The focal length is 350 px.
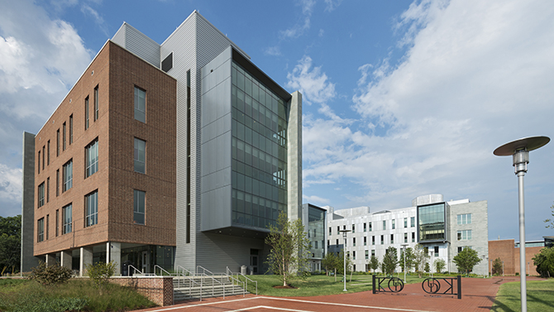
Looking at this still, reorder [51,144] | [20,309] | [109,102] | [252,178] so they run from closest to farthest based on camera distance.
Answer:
[20,309] < [109,102] < [252,178] < [51,144]

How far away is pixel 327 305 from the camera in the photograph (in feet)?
57.6

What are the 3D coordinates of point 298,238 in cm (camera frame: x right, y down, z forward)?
(184, 693, 2933)

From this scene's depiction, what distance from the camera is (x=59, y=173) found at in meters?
38.3

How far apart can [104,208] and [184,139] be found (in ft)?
31.0

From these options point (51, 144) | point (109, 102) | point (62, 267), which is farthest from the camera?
point (51, 144)

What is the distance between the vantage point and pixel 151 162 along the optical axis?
1193 inches

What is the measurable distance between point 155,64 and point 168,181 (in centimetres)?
1426

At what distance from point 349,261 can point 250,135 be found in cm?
2135

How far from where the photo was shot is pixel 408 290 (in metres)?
27.1

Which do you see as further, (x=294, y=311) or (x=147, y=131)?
(x=147, y=131)

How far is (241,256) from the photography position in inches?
1368

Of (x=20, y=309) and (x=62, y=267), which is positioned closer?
(x=20, y=309)

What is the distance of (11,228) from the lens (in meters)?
67.4

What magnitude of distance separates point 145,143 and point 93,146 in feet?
14.9

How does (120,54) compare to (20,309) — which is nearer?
(20,309)

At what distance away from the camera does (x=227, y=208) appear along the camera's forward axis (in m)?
29.6

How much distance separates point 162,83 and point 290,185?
682 inches

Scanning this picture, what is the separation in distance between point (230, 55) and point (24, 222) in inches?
1572

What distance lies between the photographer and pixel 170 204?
103ft

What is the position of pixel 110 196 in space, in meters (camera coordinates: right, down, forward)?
(-12.52, 3.05, 26.30)

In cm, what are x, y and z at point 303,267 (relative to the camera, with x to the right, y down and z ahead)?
(221, 947, 2969)

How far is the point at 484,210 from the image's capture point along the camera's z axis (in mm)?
74125
